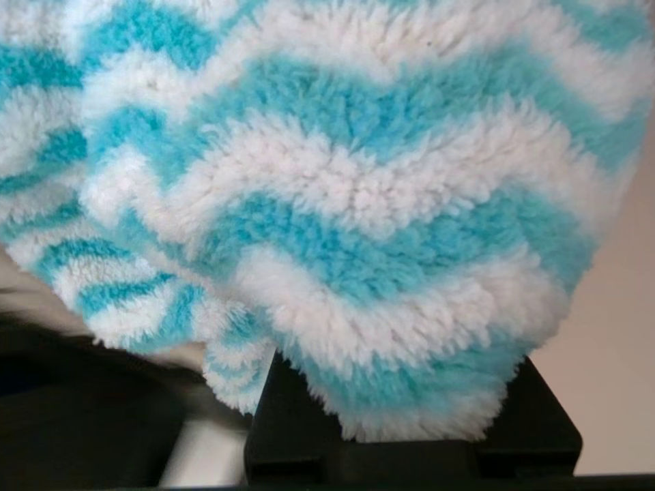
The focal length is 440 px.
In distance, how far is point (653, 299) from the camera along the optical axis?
313 millimetres

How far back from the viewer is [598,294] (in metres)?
0.32

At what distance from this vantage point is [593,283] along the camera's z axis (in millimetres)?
321

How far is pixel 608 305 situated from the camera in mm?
321

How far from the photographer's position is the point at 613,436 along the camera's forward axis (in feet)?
1.09

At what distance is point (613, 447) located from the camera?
0.34 metres

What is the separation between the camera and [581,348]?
1.087 ft
